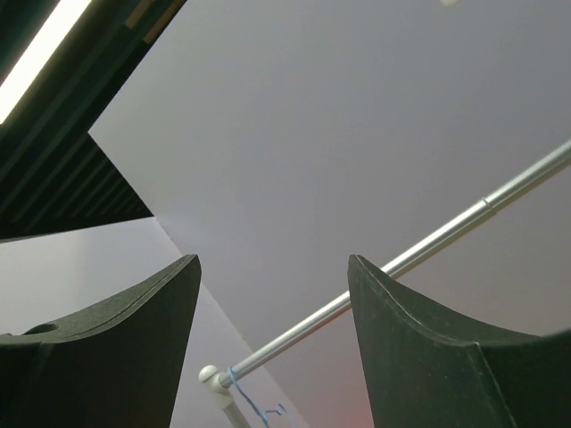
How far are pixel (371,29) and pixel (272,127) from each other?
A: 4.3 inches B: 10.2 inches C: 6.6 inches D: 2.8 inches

B

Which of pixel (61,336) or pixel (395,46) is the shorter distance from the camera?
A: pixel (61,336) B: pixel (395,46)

A

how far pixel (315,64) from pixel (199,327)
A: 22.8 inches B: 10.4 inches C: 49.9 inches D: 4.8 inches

A

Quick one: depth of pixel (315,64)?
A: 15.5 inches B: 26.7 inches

B

